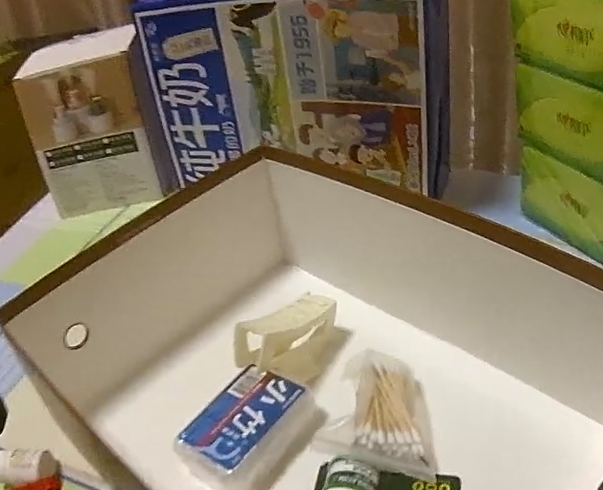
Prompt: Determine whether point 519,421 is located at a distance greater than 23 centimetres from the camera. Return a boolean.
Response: true

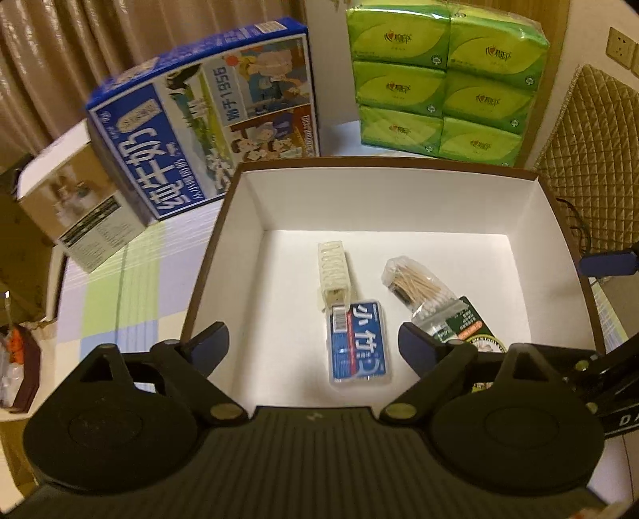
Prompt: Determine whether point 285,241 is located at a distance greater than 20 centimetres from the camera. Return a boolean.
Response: true

